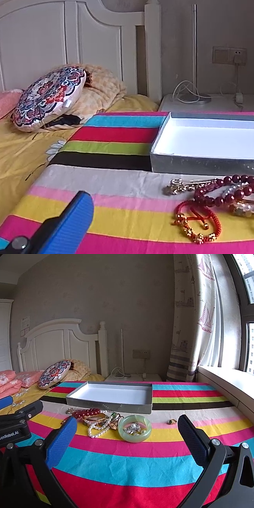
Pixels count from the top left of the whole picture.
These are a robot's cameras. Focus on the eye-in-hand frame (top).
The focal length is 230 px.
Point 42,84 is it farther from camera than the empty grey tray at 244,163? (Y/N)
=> Y
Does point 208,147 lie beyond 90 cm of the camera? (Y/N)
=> N
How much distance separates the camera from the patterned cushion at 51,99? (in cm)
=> 86.7
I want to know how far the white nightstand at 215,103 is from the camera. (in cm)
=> 101.6
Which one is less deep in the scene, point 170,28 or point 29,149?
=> point 29,149
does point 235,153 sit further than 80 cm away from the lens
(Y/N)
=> N
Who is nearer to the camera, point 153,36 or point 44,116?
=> point 44,116
